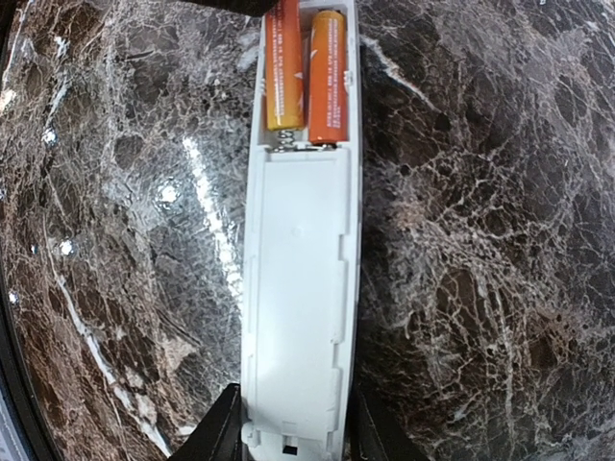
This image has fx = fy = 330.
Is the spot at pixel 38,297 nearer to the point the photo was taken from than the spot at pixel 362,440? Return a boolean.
False
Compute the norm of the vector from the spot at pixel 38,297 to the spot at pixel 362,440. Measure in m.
0.169
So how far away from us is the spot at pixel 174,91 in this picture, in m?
0.121
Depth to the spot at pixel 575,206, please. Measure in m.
0.082
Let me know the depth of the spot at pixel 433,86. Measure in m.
0.096
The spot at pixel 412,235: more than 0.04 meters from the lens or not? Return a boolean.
True
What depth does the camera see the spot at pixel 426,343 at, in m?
0.092
